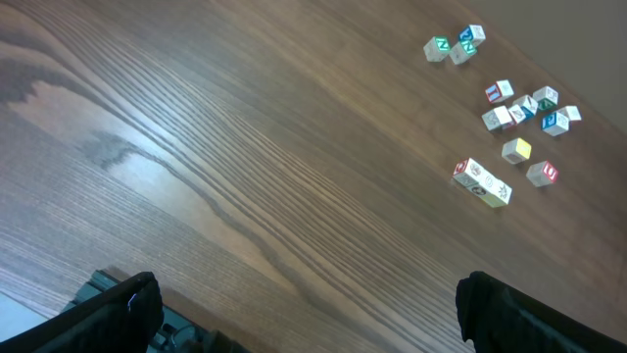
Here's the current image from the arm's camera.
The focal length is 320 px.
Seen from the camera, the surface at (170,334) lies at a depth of 31.2 cm.
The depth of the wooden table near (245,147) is 41.7 cm.
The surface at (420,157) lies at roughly 50.2 cm from the camera.
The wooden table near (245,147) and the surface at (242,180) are 4.5 cm apart.
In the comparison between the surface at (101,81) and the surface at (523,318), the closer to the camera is the surface at (523,318).
